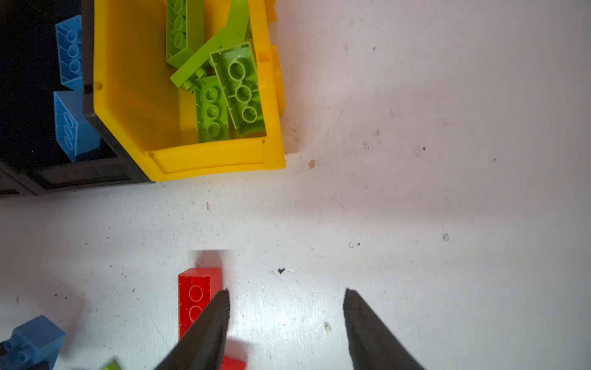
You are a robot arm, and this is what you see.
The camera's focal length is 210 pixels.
> Report fingertip-to-red brick near (198, 288) range.
[A] 3.6 cm
[B] 11.9 cm
[C] 2.0 cm
[D] 6.5 cm
B
